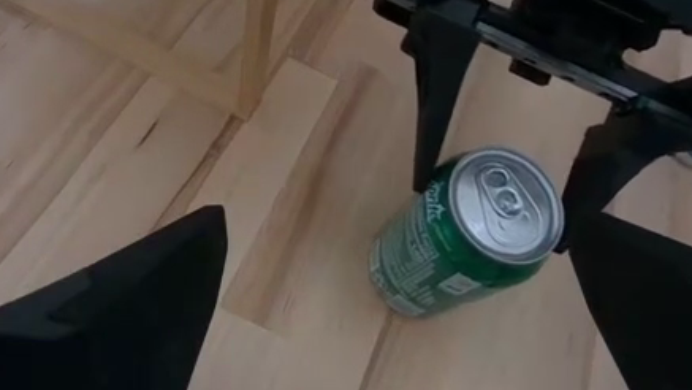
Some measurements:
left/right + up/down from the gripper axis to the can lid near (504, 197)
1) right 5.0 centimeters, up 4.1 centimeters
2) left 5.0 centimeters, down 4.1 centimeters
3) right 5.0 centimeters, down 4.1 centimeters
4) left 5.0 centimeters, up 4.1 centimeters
3
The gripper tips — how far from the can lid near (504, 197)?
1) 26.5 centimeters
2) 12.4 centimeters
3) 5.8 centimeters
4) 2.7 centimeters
2
